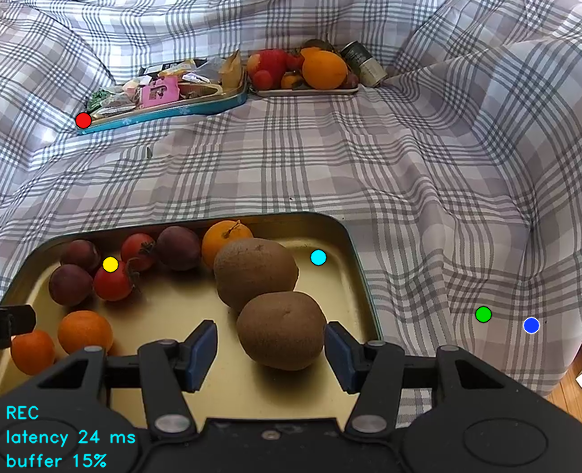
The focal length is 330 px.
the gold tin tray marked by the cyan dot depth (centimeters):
28
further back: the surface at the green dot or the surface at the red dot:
surface at the red dot
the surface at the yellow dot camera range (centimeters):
25
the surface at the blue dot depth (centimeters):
26
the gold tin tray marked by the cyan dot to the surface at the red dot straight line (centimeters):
48
